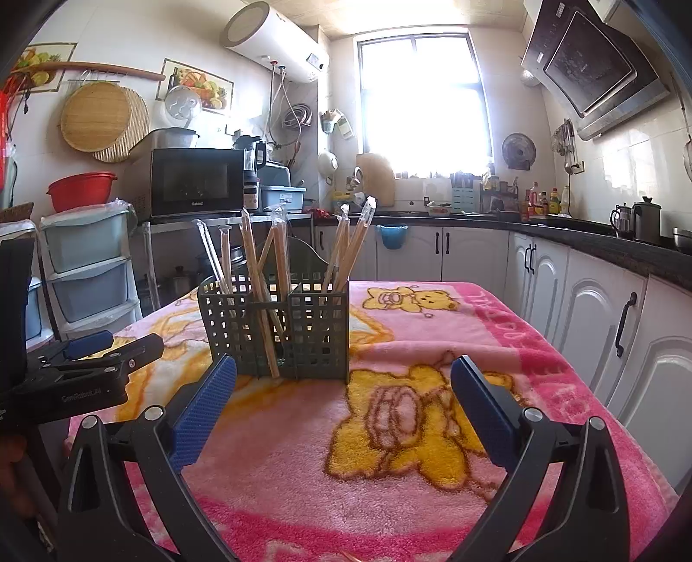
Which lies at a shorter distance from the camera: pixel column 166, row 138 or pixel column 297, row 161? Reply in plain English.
Between pixel column 166, row 138 and pixel column 297, row 161, the lens is nearest to pixel column 166, row 138.
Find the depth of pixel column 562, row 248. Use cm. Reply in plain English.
The z-distance from the camera to pixel column 562, row 248 is 61.5 centimetres.
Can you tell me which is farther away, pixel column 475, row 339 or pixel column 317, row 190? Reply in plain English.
Ranking pixel column 475, row 339 and pixel column 317, row 190 by depth, the farther comes out as pixel column 317, row 190.
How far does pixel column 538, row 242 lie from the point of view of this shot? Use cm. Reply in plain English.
Measured from the camera, pixel column 538, row 242 is 85.6 centimetres away.
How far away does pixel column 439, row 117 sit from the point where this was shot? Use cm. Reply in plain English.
From the viewpoint of this photo, pixel column 439, row 117 is 183.6 centimetres away.
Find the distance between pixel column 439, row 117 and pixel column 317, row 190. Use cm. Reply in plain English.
Straight-line distance, pixel column 439, row 117 to pixel column 317, row 190: 124.8 centimetres.
